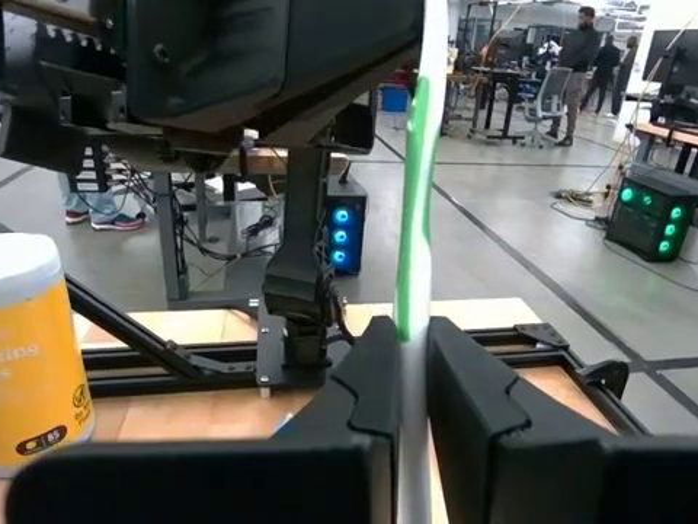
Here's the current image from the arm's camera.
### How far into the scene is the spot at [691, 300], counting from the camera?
The camera is separated from the spot at [691, 300] by 266 centimeters.

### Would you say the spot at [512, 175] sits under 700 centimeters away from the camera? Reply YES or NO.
YES.

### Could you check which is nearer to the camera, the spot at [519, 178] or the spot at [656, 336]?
Depth-wise, of the spot at [519, 178] and the spot at [656, 336], the nearer is the spot at [656, 336].

